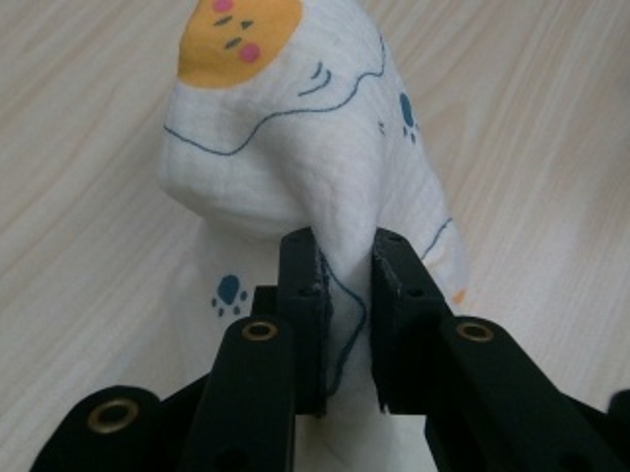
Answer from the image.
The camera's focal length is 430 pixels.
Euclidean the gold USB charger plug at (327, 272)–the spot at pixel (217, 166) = No gold USB charger plug in this image.
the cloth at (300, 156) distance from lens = 4 inches.
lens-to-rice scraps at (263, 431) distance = Not in the image.
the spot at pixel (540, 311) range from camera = 7 inches.
